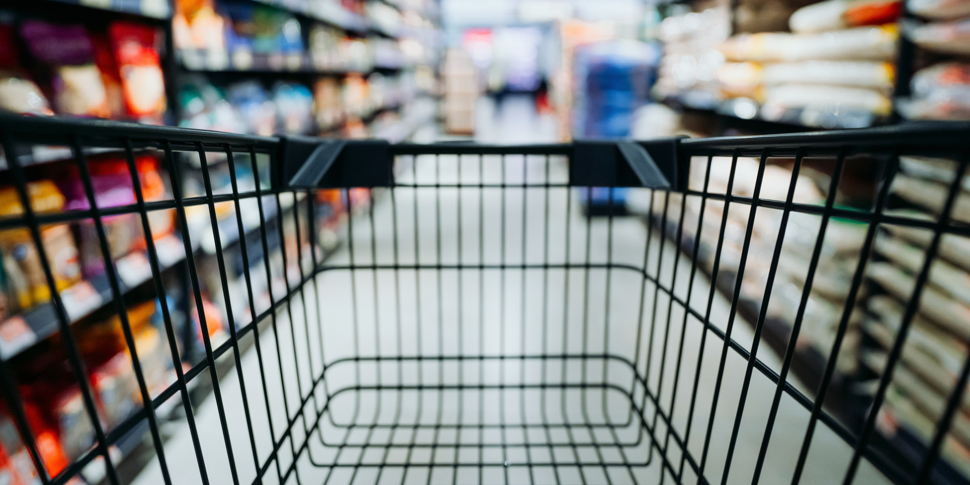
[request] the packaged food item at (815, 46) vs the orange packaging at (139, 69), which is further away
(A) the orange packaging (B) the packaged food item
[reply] (B) the packaged food item
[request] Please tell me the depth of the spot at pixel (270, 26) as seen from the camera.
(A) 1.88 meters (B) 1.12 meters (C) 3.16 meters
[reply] (A) 1.88 meters
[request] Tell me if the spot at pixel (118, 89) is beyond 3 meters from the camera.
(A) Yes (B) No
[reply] (B) No
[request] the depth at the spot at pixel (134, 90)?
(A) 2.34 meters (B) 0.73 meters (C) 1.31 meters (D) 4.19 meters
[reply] (C) 1.31 meters
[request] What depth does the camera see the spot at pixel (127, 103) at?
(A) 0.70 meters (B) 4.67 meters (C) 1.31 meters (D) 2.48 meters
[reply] (C) 1.31 meters
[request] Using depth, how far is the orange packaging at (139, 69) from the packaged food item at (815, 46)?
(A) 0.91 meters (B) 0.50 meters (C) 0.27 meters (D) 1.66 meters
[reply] (D) 1.66 meters
